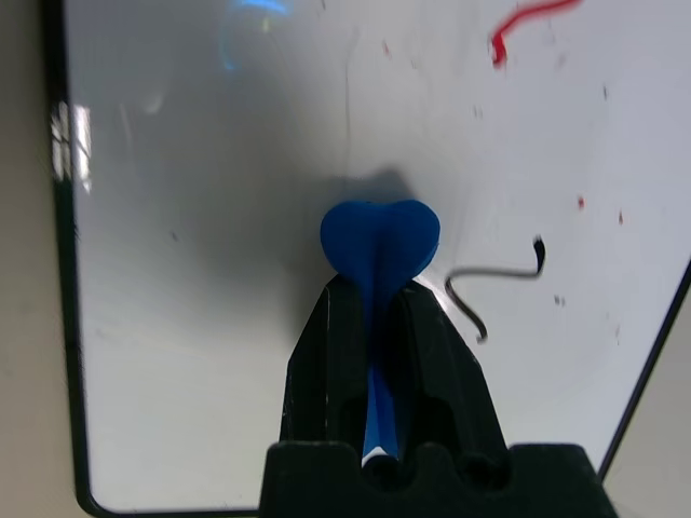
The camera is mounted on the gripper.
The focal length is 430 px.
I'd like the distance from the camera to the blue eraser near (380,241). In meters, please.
0.115 m.
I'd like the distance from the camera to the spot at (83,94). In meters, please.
0.109 m.
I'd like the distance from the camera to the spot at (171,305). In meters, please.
0.132 m.
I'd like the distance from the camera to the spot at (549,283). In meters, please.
0.153 m.
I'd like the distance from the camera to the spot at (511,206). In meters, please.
0.141 m.
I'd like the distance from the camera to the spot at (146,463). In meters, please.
0.148 m.
